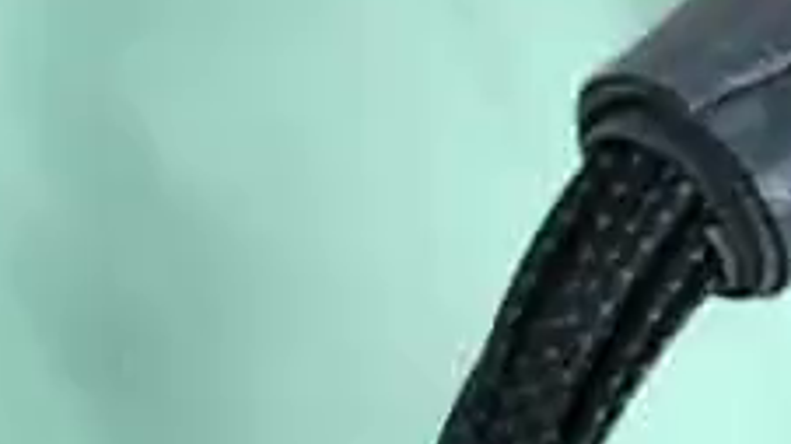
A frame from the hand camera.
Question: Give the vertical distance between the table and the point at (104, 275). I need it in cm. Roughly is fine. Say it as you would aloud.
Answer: zero centimetres

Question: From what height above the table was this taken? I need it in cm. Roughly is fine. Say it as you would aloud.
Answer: forty centimetres

